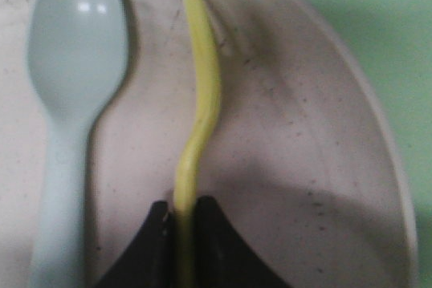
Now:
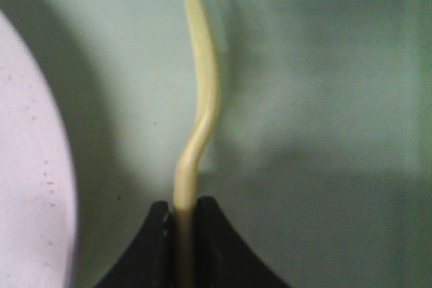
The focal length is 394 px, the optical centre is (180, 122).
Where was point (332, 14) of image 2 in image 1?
out of view
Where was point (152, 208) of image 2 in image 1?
on the gripper
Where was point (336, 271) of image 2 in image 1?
out of view
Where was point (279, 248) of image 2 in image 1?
out of view
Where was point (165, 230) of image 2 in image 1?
on the gripper
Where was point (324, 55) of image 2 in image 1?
out of view
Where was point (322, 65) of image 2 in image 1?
out of view
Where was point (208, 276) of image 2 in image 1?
on the gripper
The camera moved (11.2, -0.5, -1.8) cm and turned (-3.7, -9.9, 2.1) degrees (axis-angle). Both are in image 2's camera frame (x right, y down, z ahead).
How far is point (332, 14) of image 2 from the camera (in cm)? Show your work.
Match in image 1: out of view, so can't triangulate
Depth ≈ 13.2 cm
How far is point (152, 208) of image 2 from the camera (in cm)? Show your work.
Match in image 1: it moves with the camera, so can't triangulate
Depth ≈ 10.7 cm
